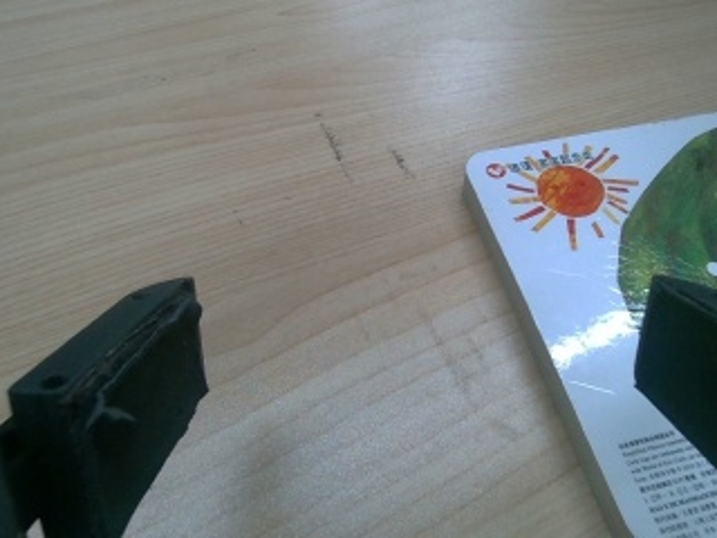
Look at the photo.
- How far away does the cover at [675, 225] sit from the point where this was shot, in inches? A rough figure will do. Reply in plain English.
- The depth of the cover at [675, 225] is 6 in.
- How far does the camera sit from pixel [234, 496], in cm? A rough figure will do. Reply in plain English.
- The estimated depth of pixel [234, 496] from the camera is 12 cm.
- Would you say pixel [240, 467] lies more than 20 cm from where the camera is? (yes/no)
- no
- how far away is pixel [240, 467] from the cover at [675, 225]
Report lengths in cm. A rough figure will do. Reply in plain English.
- The vector from the cover at [675, 225] to pixel [240, 467] has a length of 15 cm.
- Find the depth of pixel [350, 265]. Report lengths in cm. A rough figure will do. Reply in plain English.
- Pixel [350, 265] has a depth from the camera of 16 cm.
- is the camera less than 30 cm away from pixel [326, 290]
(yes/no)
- yes
